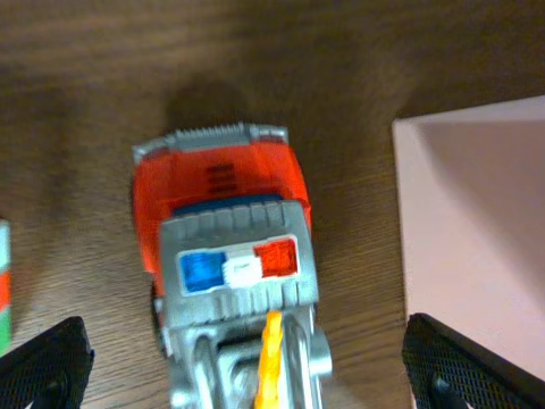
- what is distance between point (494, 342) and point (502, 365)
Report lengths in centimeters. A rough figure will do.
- Somewhere around 16 centimeters.
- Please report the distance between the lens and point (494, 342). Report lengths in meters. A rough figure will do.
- Its depth is about 0.20 meters.
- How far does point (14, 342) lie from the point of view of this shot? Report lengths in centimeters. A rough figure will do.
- It's roughly 15 centimeters from the lens.
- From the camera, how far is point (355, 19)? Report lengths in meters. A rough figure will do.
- The depth is 0.16 meters.
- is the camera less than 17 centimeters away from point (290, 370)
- yes
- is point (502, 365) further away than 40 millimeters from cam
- yes
